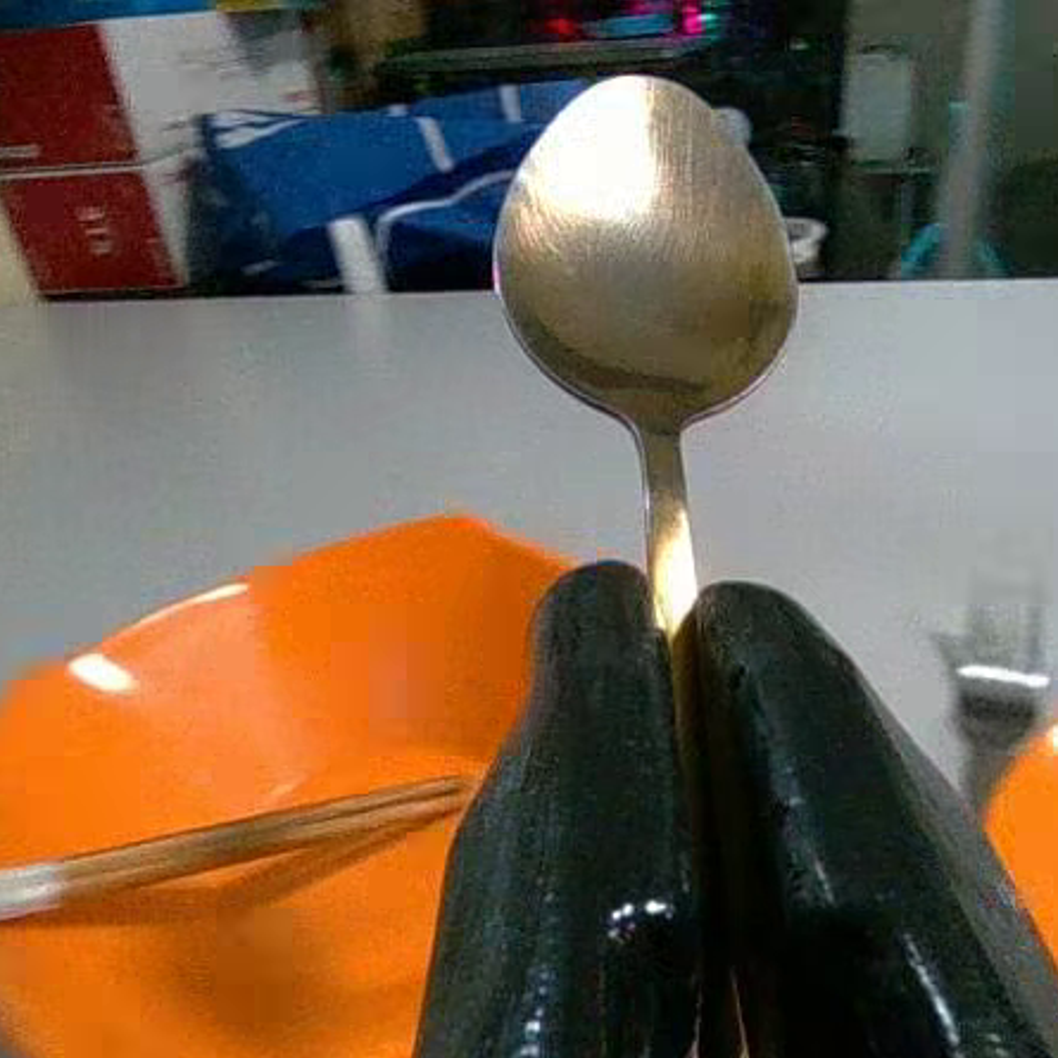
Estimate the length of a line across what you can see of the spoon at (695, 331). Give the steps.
Real span ≈ 3.5 cm
Edge pixels: (573, 392), (795, 283)
Apparent span = √((795 - 573)² + (392 - 283)²) = 247 px
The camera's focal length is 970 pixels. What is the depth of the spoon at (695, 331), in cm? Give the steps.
Depth = focal length · real span / apparent span = 970 · 3.5 / 247 = 13.7 cm
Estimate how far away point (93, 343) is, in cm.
76.4
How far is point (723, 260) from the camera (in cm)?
13.1
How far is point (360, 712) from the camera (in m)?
0.309
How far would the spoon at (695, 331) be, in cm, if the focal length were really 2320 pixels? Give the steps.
Depth = focal length · real span / apparent span = 2320 · 3.5 / 247 = 32.9 cm
